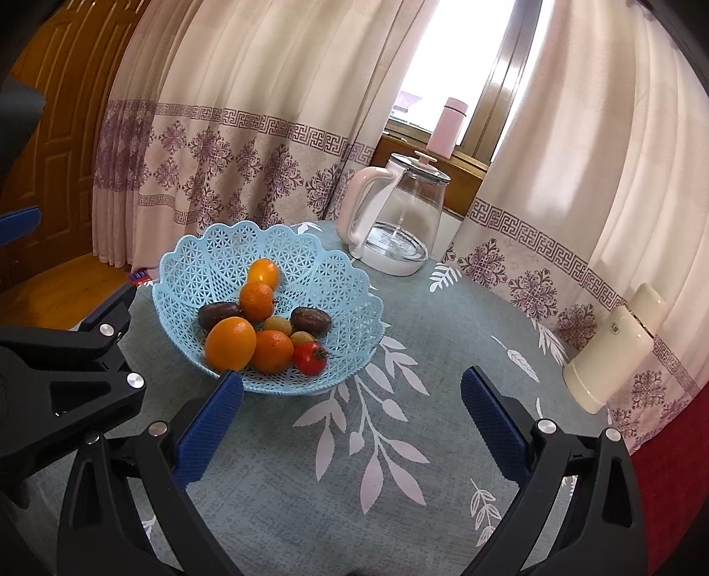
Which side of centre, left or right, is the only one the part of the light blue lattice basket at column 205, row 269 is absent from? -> right
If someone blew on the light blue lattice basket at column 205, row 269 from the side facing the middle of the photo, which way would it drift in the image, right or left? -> left
